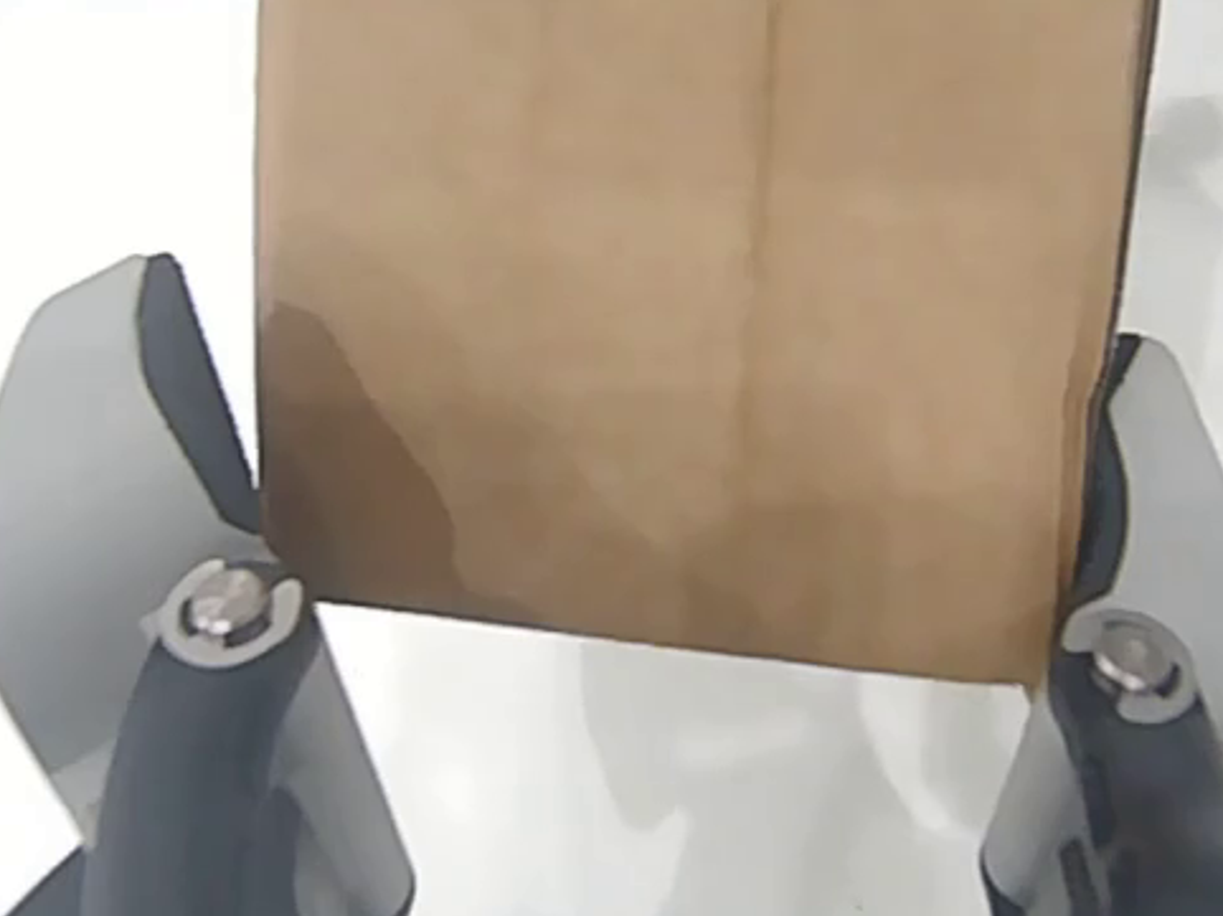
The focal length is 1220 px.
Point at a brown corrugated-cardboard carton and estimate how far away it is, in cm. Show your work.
Pixel: (706, 26)
Endpoints: (260, 52), (1148, 52)
Size in pixels = 1148 - 260 = 888 px
Physical size ≈ 8.5 cm
Distance from the camera = focal length * physical size / size in pixels = 1220 * 8.5 / 888 = 11.7 cm
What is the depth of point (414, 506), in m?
0.12
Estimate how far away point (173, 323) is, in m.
0.12
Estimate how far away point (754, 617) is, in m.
0.11
